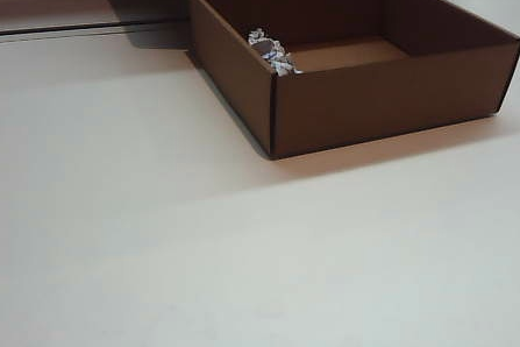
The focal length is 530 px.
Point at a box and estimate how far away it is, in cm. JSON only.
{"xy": [394, 62], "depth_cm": 36.0}
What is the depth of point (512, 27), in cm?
59.7
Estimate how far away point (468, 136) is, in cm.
40.7
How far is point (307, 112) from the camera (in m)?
0.357
